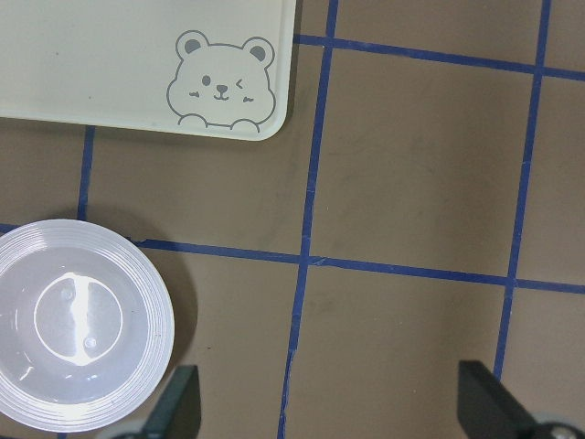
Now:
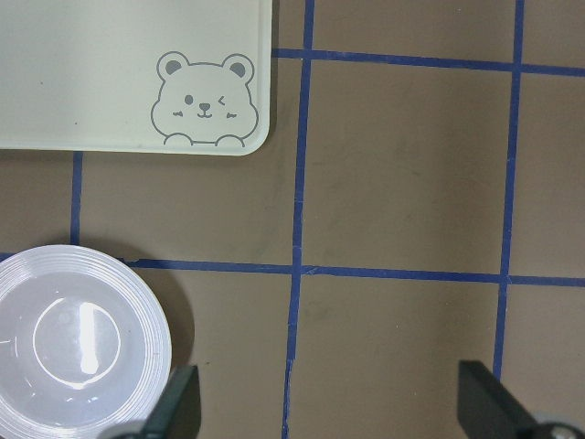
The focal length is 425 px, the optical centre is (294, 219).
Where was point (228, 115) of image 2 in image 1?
[244, 99]
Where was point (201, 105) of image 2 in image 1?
[218, 87]
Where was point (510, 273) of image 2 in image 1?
[517, 277]
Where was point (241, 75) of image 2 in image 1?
[261, 59]
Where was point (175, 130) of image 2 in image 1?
[191, 110]
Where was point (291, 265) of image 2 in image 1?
[298, 255]
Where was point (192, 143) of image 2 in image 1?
[207, 124]
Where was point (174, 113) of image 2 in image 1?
[190, 93]
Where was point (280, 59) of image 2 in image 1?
[301, 46]
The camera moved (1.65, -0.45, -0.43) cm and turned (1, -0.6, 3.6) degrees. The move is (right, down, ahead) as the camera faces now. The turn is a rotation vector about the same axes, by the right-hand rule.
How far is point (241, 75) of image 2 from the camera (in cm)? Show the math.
Same point in image 1: (261, 59)
Lens distortion: small
With the camera's turn undone = (261, 59) rotated by (-1, 0.6, -3.6) degrees = (256, 70)
Disparity in x = 256 − 241 = 15 px
Pixels from centre = 256 − 294 = -38 px
Depth = (focal length × move right − pixels from centre × move ahead) / disparity = (425 × 1.65 − (-38) × (-0.43)) / 15 = (701.25 − 16.34) / 15 = 684.91 / 15 = 45.7 cm
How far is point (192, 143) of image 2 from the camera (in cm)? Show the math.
Same point in image 1: (207, 124)
Lens distortion: small
With the camera's turn undone = (207, 124) rotated by (-1, 0.6, -3.6) degrees = (206, 137)
Disparity in x = 206 − 192 = 14 px
Pixels from centre = 206 − 294 = -88 px
Depth = (focal length × move right − pixels from centre × move ahead) / disparity = (425 × 1.65 − (-88) × (-0.43)) / 14 = (701.25 − 37.84) / 14 = 663.41 / 14 = 47.4 cm
